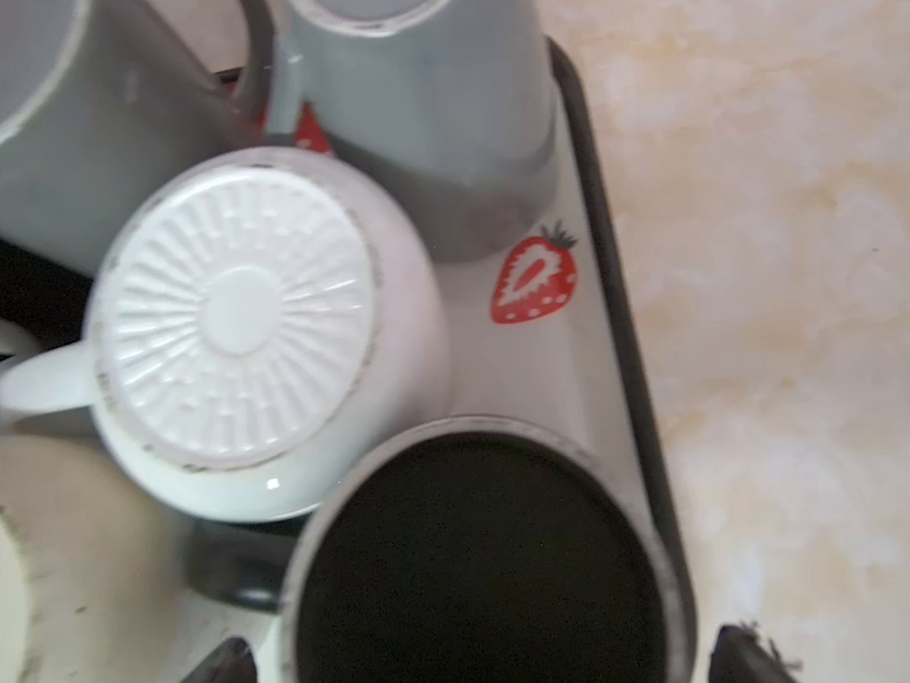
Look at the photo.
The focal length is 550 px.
Q1. In the camera image, does the grey mug at (x=6, y=84) fail to be on the gripper's right? Answer in JSON.
A1. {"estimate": "yes"}

Q2. After a horizontal flip of this frame, like a selfie preview, where would the white mug at (x=258, y=355) appear: right or left? Answer in JSON.
A2. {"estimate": "right"}

Q3. Treating the picture as a map oriented with north at the top, which is further south: the white mug at (x=258, y=355) or the grey mug at (x=6, y=84)? Answer in JSON.
A3. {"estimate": "the white mug"}

Q4. If this photo were flipped vertically, would the white mug at (x=258, y=355) appear on the left or right side of the gripper? Answer in JSON.
A4. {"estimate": "left"}

Q5. Pushing a blind up over this picture from the bottom, which disappears first: the grey mug at (x=6, y=84) or the white mug at (x=258, y=355)? Answer in JSON.
A5. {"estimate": "the white mug"}

